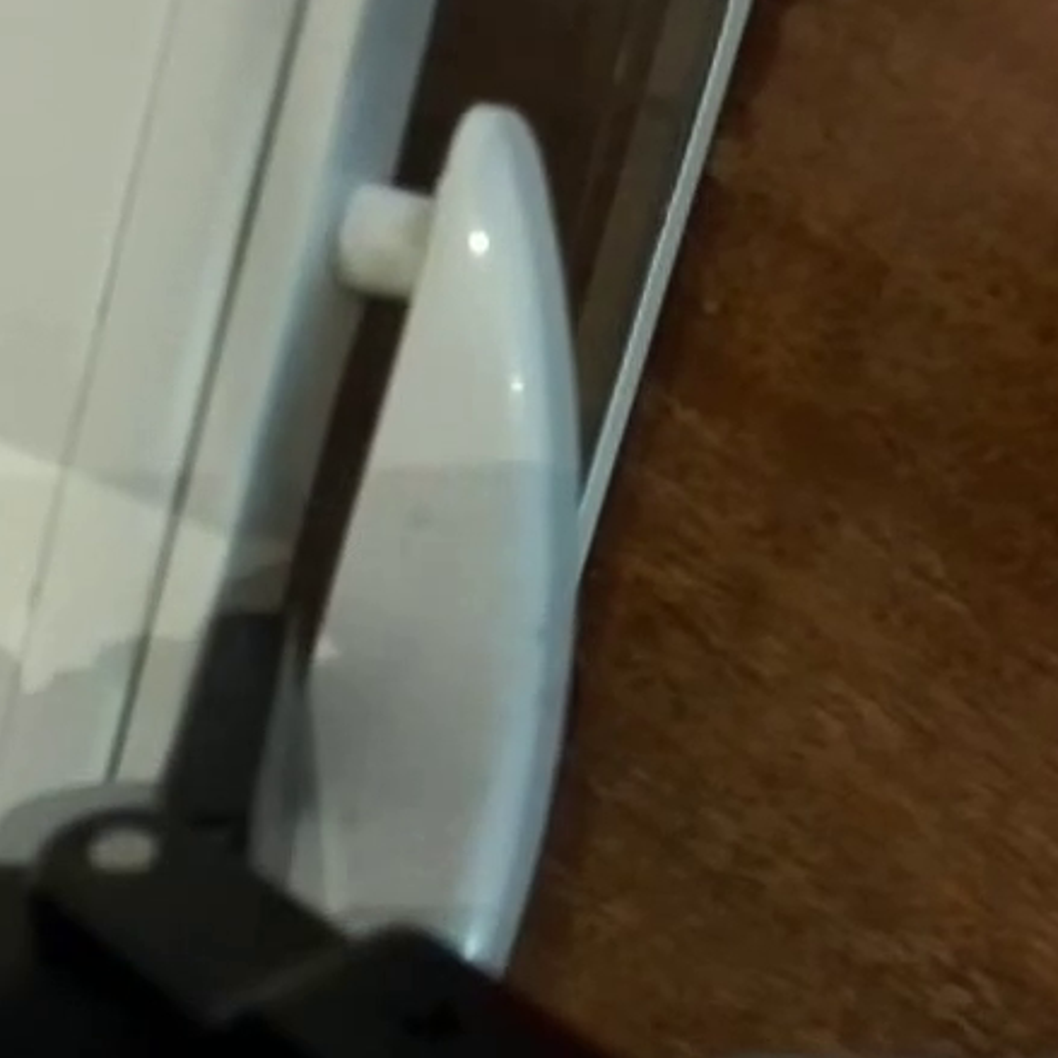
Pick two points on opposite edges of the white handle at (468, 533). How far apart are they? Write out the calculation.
Real size ≈ 2.1 cm
Edges: (351, 519), (578, 547)
Apparent size = √((578 − 351)² + (547 − 519)²) = 229 px
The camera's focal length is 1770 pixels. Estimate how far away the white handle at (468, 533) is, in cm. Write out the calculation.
Distance from the camera = focal length × real size / apparent size = 1770 × 2.1 / 229 = 16.2 cm
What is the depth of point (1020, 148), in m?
0.325
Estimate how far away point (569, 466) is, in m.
0.165
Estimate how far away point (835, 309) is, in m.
0.339
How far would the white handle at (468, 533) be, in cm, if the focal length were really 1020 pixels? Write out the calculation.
Distance from the camera = focal length × real size / apparent size = 1020 × 2.1 / 229 = 9.4 cm
